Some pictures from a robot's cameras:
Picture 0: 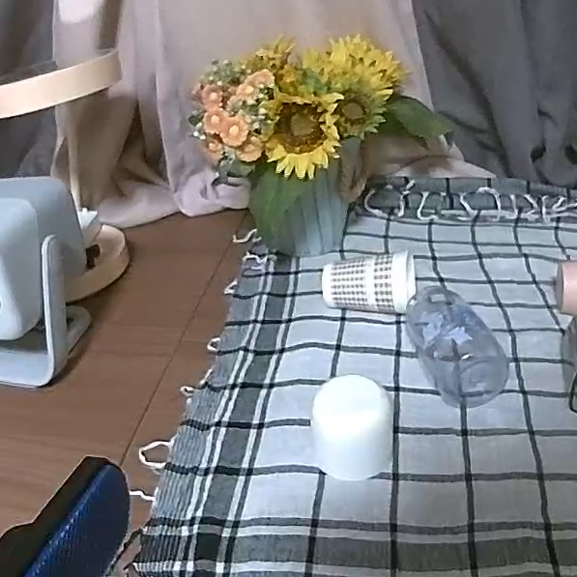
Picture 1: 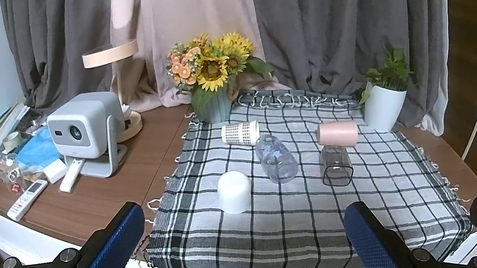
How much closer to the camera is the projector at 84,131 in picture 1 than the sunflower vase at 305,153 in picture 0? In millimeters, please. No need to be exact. 162 millimeters
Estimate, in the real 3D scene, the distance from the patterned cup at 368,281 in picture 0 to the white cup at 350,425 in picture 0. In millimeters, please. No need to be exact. approx. 216 millimeters
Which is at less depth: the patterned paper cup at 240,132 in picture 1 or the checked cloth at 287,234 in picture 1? the checked cloth
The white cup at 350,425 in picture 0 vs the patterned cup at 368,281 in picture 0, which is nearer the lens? the white cup
